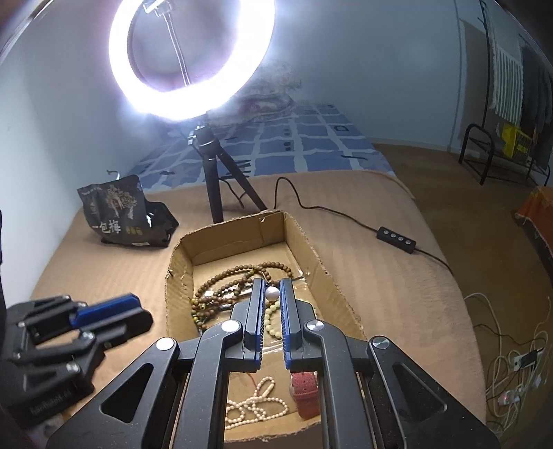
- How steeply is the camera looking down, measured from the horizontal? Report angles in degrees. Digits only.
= 41
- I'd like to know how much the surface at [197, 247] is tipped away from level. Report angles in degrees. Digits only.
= 87
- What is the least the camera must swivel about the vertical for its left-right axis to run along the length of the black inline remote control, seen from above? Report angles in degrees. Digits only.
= 41
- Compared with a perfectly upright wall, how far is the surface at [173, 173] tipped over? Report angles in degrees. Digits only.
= 90
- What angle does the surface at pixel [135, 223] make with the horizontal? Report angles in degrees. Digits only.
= 70
